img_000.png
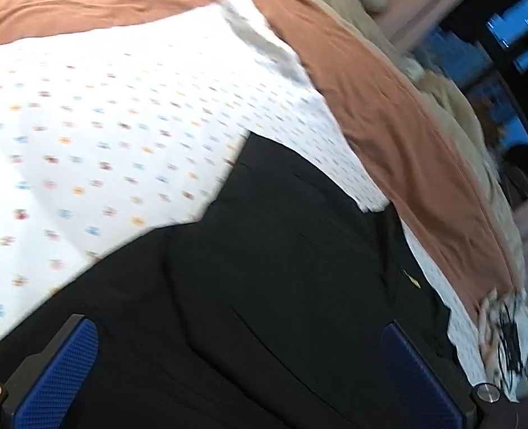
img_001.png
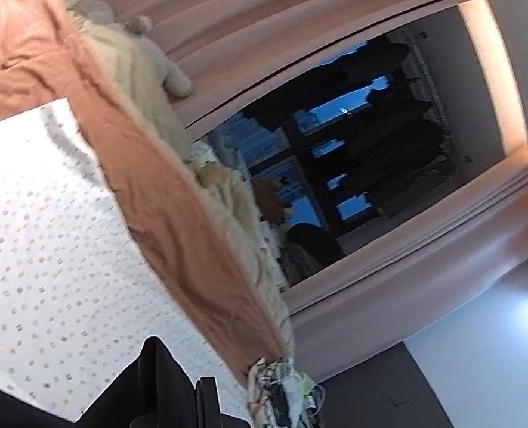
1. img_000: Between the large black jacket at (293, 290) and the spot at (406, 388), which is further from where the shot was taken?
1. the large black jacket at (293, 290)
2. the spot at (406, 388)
1
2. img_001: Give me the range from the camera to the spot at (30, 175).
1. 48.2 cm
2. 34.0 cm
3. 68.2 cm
1
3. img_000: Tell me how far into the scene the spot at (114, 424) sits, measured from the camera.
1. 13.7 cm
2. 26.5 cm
1
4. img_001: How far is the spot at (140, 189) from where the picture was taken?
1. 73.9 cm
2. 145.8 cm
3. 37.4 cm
1
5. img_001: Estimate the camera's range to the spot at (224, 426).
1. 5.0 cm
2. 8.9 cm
2
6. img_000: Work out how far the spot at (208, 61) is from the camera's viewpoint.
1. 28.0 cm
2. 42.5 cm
2
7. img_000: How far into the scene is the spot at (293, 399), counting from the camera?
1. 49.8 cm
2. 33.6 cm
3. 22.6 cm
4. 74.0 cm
3
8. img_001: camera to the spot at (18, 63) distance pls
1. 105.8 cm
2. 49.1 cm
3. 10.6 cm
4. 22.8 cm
2
